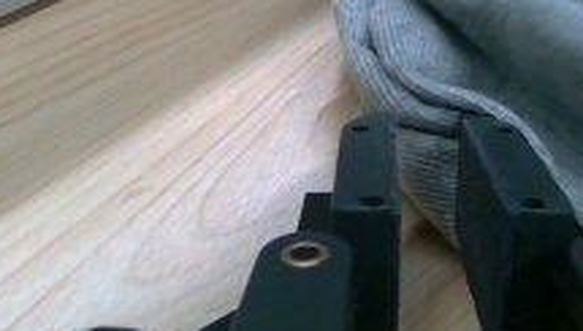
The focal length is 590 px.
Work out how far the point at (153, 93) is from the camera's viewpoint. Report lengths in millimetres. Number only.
137

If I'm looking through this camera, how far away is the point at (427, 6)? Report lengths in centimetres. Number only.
10.2

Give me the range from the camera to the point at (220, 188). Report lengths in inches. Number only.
4.9

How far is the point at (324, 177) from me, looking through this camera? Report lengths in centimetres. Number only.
12.6

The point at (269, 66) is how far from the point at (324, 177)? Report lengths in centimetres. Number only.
3.2

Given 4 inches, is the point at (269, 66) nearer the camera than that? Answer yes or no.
no

